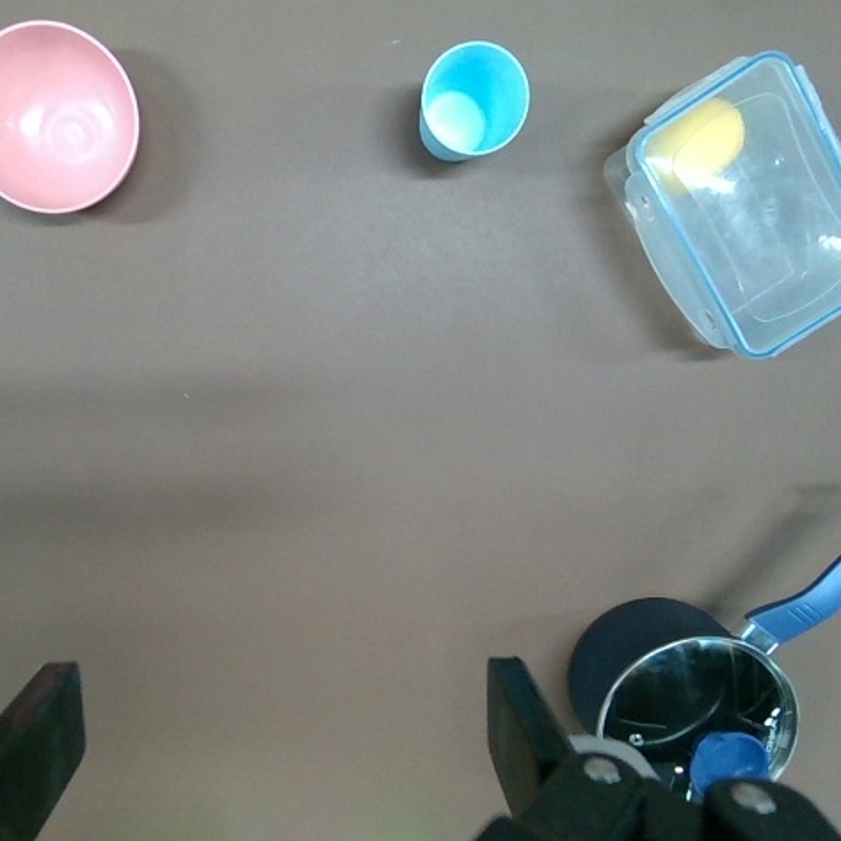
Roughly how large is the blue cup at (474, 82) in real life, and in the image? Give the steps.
True span ≈ 9.1 cm
Edges: (474, 41), (474, 155)
Span in the image = 155 - 41 = 114 px
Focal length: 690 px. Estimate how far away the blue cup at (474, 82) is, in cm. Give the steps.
Depth = focal length * true span / span in the image = 690 * 9.1 / 114 = 55.1 cm
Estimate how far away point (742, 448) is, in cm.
61.7
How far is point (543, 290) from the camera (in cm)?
58.9
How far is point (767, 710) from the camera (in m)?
0.592
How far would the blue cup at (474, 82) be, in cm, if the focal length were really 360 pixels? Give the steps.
Depth = focal length * true span / span in the image = 360 * 9.1 / 114 = 28.7 cm
